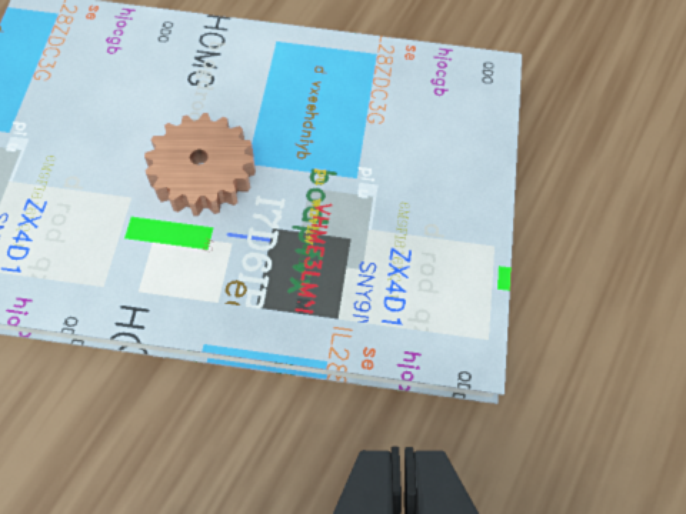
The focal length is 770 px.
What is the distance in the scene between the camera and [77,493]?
220 mm

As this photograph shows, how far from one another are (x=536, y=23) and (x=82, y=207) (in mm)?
184

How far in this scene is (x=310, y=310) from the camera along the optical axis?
0.768ft

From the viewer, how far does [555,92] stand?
286mm

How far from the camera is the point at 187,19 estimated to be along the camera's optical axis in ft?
0.94

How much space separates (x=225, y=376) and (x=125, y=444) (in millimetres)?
35

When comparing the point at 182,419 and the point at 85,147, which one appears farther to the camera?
the point at 85,147

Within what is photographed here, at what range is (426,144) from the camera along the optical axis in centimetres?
26.2

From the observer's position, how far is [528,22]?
0.30m

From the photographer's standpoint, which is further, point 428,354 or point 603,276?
point 603,276

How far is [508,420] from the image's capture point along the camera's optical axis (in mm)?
231

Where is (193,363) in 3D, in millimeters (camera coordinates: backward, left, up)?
(-237, 46, -33)

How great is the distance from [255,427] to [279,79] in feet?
0.40

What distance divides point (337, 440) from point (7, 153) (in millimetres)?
144

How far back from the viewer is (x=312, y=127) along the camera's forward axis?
0.867 feet

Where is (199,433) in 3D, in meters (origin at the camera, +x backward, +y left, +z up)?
(-0.228, 0.042, -0.052)
